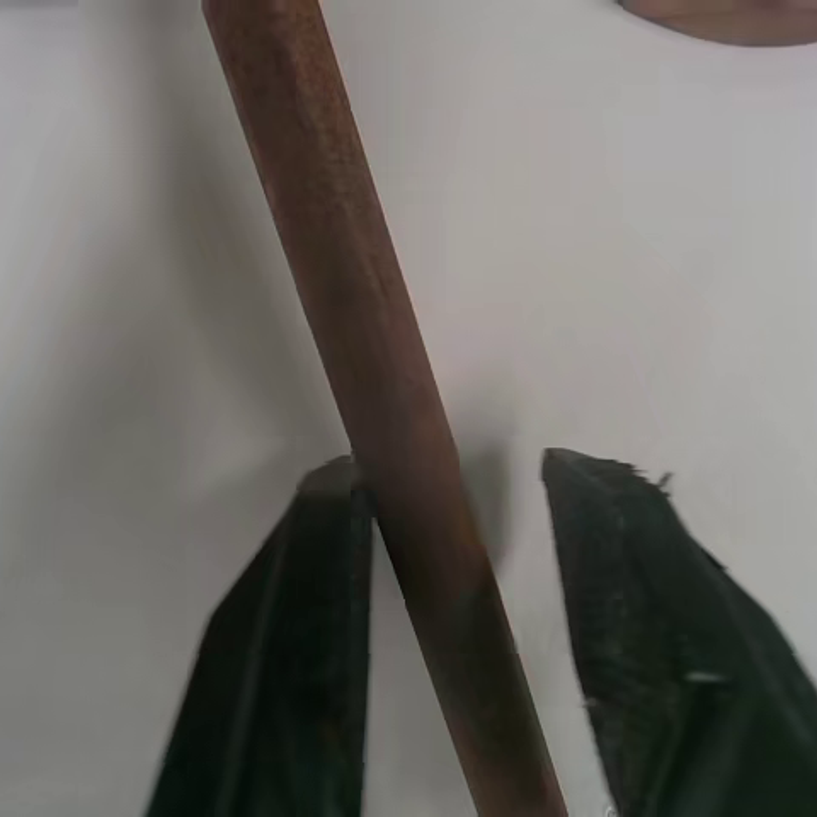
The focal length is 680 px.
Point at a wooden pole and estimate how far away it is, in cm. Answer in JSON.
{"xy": [274, 46], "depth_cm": 7.1}
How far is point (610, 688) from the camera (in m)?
0.071
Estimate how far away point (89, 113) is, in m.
0.107
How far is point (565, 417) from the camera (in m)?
0.118
